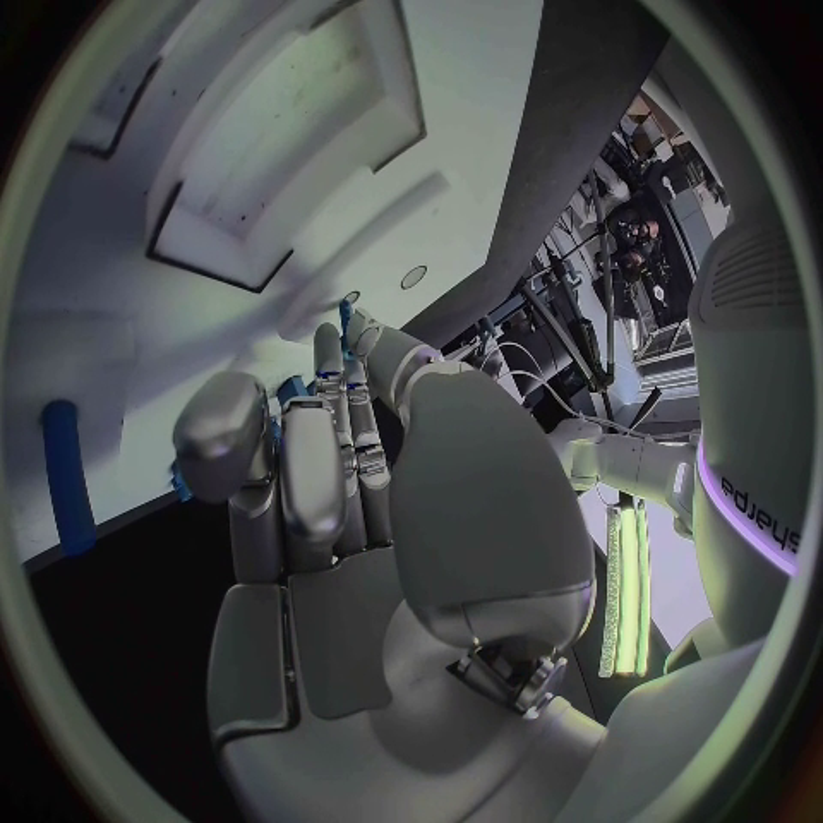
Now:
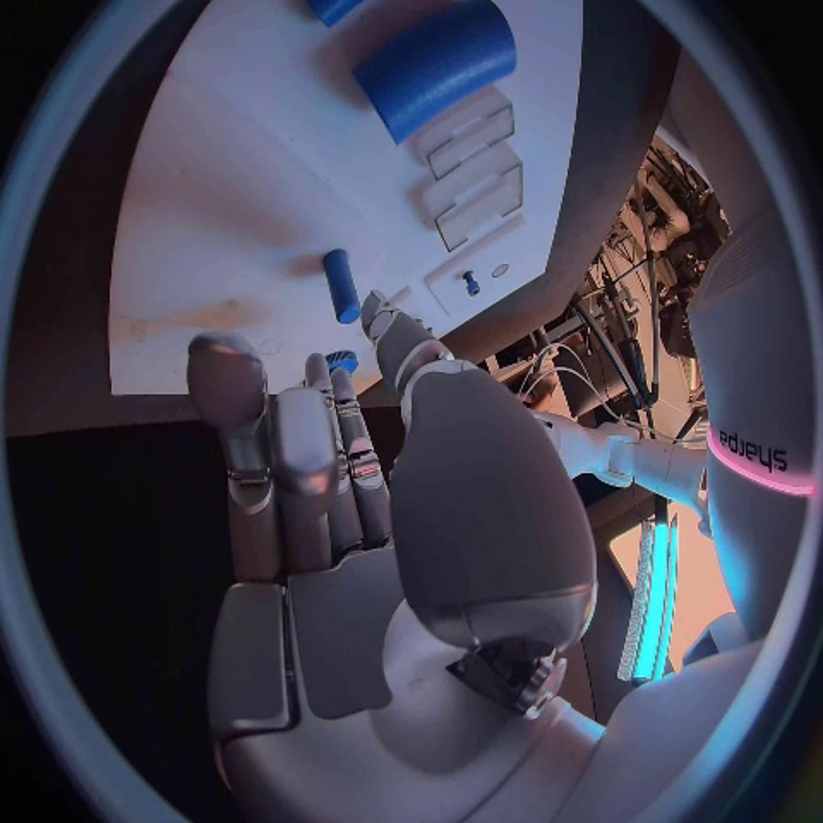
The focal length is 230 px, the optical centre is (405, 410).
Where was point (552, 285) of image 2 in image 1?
[496, 274]
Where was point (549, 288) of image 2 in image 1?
[492, 278]
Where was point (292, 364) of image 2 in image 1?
[143, 475]
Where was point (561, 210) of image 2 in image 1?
[513, 167]
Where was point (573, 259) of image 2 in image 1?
[522, 242]
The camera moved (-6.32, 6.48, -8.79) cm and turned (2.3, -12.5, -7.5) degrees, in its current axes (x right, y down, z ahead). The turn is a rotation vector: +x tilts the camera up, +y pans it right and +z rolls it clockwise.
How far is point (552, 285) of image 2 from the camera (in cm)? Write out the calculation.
Same point in image 1: (496, 274)
Lens distortion: too large to triangulate
Depth by eye: about 37.2 cm
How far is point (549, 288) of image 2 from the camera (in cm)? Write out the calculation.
Same point in image 1: (492, 278)
Lens distortion: too large to triangulate
Depth by eye: about 37.9 cm
